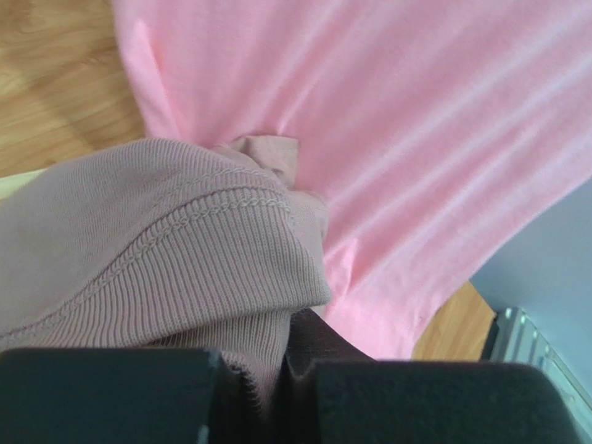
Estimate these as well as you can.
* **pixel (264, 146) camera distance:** 30.6 cm
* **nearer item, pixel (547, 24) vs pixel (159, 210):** pixel (159, 210)
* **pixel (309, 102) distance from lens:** 28.9 cm
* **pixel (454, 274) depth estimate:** 39.1 cm
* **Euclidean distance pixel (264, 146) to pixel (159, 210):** 21.9 cm
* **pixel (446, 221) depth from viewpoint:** 35.0 cm
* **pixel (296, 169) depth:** 32.2 cm
